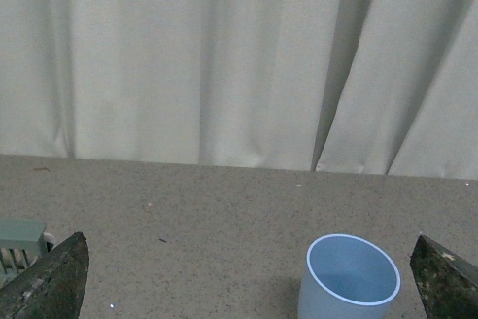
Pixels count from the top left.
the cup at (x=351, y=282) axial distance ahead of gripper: 7.7in
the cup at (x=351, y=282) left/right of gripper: Right
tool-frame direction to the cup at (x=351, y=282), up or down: Down
